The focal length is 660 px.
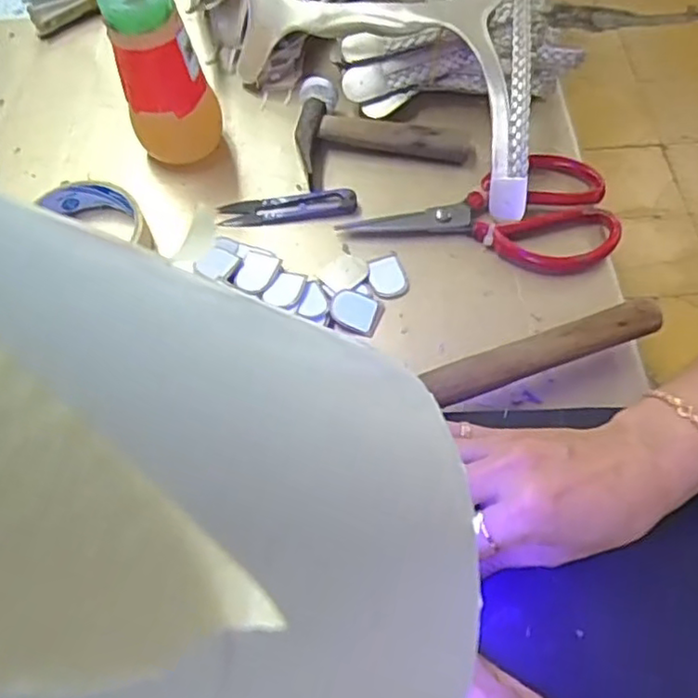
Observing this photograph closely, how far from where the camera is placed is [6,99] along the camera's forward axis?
21.77 inches

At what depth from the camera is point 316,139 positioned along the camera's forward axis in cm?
50.1

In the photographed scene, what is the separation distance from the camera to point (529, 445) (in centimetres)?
32.0

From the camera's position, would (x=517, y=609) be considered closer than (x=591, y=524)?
No

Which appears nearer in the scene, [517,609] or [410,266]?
[517,609]

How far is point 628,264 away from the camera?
131.5 cm

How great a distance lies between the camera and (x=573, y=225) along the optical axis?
480 millimetres

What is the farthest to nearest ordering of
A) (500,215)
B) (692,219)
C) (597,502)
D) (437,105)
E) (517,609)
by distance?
(692,219) → (437,105) → (500,215) → (517,609) → (597,502)

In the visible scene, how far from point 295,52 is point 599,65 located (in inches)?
48.96

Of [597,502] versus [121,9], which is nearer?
[597,502]

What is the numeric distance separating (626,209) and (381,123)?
1.050 meters

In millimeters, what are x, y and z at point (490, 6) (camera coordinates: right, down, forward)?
(107, -257, 495)

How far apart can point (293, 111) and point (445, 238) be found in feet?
0.581

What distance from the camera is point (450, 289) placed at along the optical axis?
0.457 m

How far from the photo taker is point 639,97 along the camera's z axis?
1.509m

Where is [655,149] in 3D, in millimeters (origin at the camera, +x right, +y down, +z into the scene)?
(679, -441, 1456)

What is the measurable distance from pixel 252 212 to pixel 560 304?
0.751 feet

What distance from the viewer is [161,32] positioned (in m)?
0.415

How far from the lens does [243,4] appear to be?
0.532 metres

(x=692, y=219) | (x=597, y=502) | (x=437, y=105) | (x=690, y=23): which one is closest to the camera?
(x=597, y=502)

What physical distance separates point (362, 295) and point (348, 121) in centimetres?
15.2

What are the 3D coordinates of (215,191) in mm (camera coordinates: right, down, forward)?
(-104, -122, 511)

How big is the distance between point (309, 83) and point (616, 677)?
1.440ft
